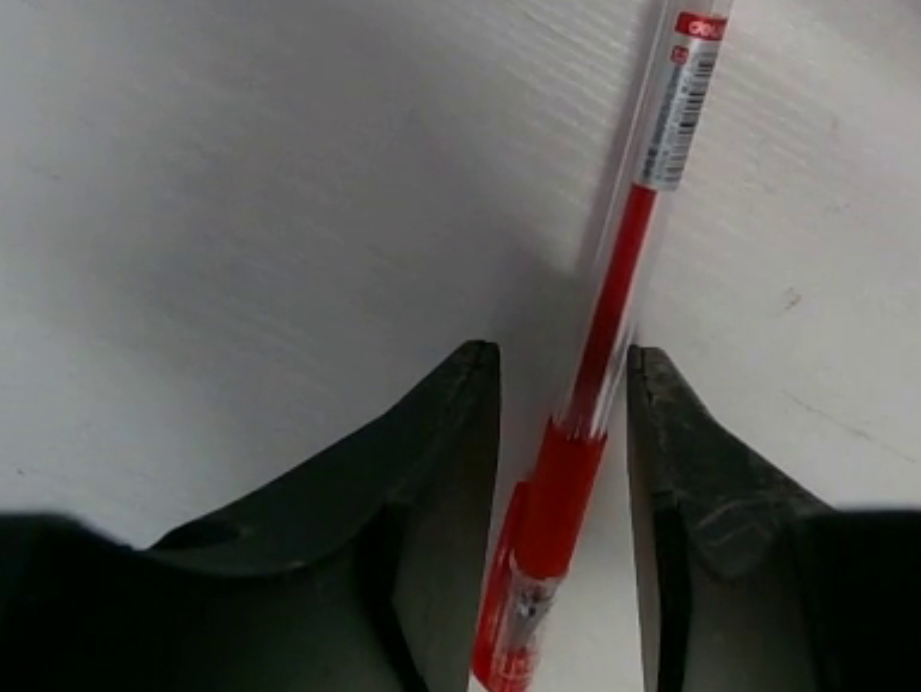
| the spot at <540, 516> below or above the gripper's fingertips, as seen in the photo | below |
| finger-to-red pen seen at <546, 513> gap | 32 millimetres |
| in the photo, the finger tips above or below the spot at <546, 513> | above |
